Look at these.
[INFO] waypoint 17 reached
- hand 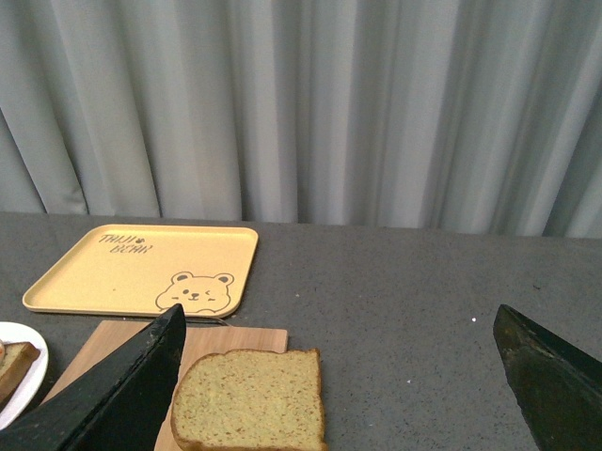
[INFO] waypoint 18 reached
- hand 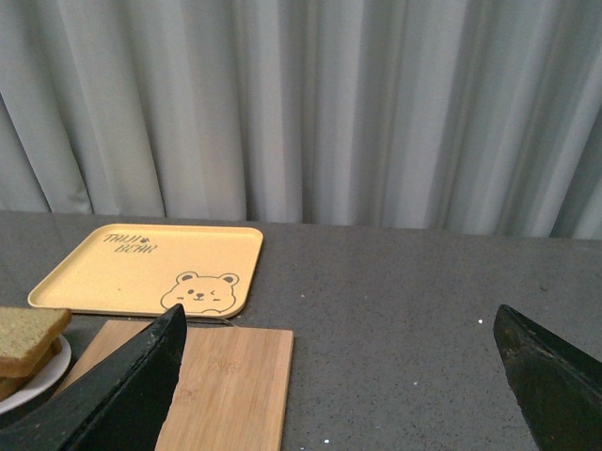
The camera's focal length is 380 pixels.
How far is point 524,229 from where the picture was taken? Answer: 71.4 cm
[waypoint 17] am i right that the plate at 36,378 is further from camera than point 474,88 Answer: no
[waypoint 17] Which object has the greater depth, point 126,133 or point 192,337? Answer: point 126,133
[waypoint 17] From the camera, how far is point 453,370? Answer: 42.7 cm
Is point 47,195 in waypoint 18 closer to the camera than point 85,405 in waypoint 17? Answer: no
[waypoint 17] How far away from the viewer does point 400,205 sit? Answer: 71.8 cm
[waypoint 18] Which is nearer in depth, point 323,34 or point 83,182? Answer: point 323,34
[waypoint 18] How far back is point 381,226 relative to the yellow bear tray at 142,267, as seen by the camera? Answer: 16.4 cm
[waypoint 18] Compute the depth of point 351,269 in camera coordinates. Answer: 59.5 cm
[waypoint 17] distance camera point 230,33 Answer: 59.4 cm
